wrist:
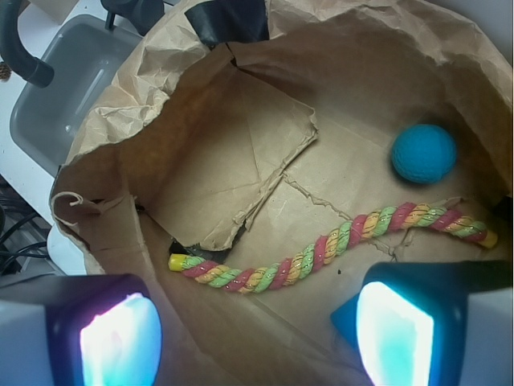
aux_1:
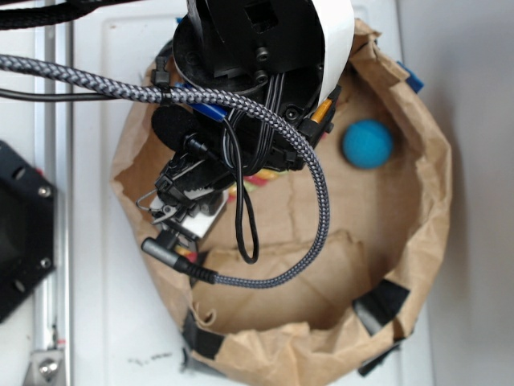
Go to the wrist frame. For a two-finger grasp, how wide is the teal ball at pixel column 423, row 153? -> 4.0 cm
